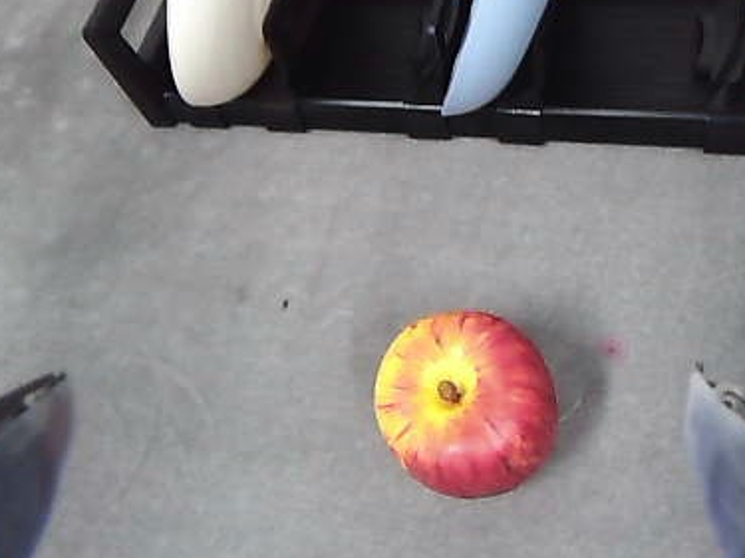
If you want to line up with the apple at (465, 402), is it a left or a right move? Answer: right
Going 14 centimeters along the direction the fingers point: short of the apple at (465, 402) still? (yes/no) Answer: yes
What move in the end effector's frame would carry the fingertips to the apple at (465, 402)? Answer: 2.5 centimeters right; 11.2 centimeters down; 17.5 centimeters forward
